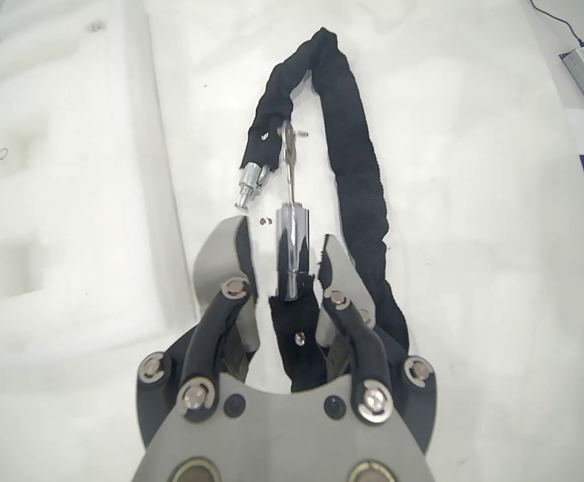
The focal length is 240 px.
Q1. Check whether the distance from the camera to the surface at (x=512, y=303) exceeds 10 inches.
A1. no

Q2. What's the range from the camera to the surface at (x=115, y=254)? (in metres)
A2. 0.142 metres

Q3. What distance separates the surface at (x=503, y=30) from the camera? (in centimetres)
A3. 21.5 centimetres

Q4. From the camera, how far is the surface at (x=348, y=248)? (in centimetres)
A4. 17.3 centimetres

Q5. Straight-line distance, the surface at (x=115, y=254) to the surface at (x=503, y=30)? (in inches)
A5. 15.8 inches

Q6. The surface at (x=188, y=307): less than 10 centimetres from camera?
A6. no

